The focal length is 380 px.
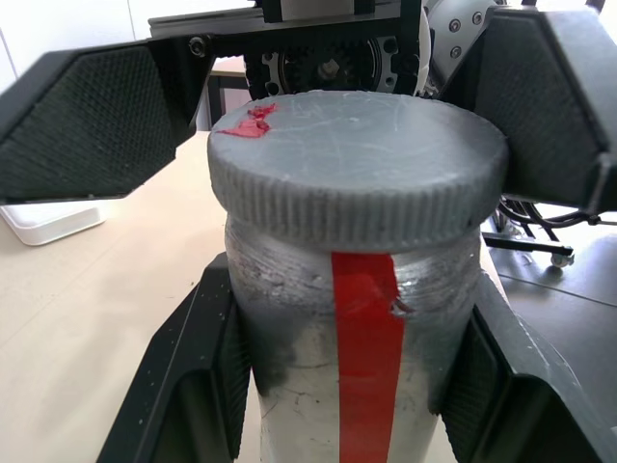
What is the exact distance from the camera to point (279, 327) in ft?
0.200

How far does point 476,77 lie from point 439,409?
0.064 m

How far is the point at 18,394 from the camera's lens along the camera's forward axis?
0.246 metres

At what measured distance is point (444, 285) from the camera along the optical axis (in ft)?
0.187

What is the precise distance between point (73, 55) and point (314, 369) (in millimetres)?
65

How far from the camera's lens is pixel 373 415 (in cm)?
6.5

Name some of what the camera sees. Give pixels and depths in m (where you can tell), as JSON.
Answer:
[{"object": "silvery jar", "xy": [357, 387], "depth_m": 0.062}, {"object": "lid", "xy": [357, 169]}]

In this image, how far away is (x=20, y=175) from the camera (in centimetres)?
6.2

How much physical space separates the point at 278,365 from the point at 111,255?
0.364m

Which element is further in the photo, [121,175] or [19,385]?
[19,385]

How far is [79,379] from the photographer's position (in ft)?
0.843

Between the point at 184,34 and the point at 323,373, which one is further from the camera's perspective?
the point at 184,34

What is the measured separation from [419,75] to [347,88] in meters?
0.022

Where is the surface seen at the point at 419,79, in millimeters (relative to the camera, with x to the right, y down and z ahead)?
(34, -48, 118)

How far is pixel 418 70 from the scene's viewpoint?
115 mm

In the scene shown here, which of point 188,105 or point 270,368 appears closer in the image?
point 270,368

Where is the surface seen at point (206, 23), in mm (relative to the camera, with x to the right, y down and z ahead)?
(-30, -61, 109)

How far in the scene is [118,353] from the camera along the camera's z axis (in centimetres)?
27.6
